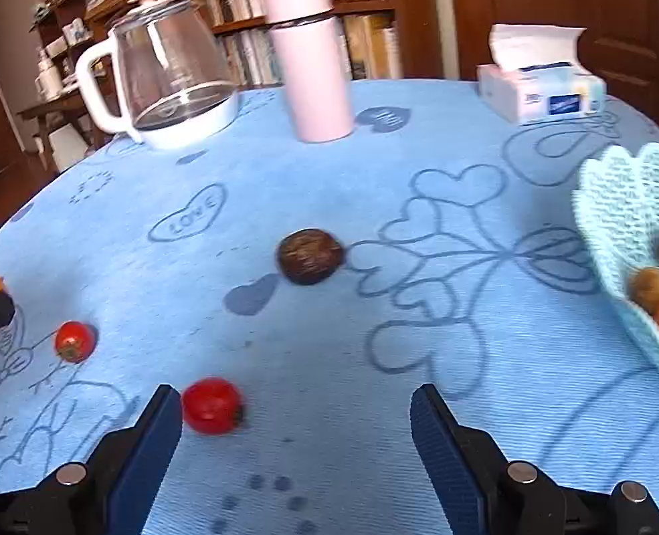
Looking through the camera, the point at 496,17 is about 930 millimeters away.
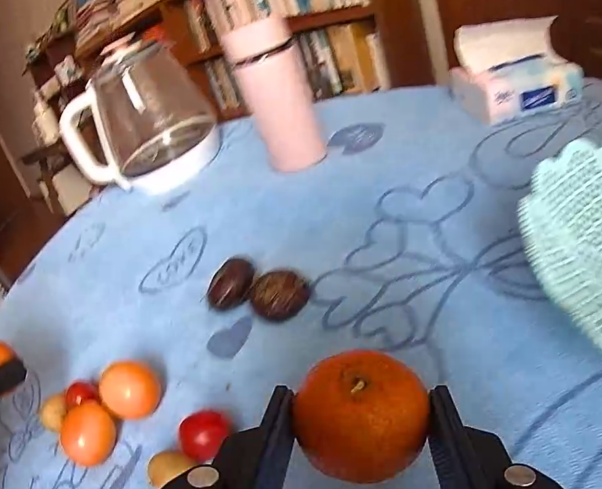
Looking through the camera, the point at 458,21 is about 1009 millimeters away.
